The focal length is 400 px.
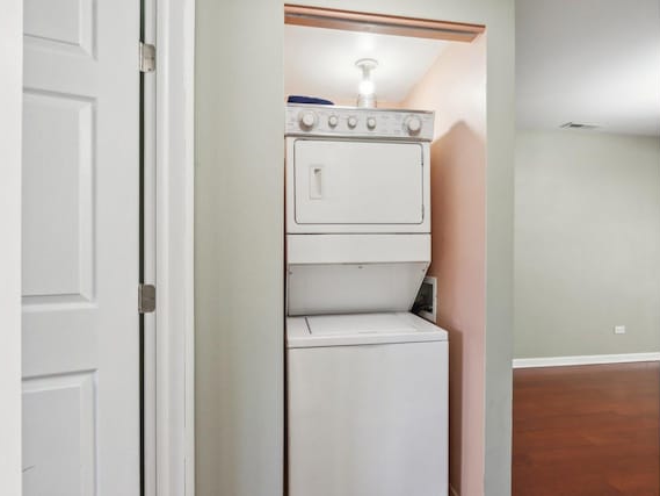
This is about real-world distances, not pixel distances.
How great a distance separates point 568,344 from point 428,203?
3.37 metres

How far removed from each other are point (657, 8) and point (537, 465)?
2545 millimetres

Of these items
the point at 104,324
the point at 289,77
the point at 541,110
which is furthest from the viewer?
the point at 541,110

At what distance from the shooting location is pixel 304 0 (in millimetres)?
1591

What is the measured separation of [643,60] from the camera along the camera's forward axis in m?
2.60

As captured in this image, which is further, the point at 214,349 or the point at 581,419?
the point at 581,419

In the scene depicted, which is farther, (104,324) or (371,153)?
(371,153)

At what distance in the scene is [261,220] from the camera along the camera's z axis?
5.05ft

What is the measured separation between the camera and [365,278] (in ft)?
6.56

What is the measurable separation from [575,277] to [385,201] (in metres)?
3.40

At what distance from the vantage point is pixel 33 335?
1.09m

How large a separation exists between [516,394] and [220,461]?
2.88m

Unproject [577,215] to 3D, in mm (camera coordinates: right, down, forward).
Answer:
(2649, -349, 4244)

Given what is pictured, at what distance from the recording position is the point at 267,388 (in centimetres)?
155

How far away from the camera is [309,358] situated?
1.66 meters

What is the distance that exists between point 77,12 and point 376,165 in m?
1.20

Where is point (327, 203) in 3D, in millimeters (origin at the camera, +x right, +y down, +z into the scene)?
(-10, -200, 1827)

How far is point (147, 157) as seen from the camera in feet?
4.24

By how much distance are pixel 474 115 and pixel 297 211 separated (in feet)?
2.95

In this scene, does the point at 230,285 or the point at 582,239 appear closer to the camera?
the point at 230,285

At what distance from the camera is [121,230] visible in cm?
123

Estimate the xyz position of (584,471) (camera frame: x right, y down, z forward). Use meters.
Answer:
(1.46, 1.28, 2.27)

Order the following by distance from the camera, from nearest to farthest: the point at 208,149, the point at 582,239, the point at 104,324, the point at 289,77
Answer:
1. the point at 104,324
2. the point at 208,149
3. the point at 289,77
4. the point at 582,239
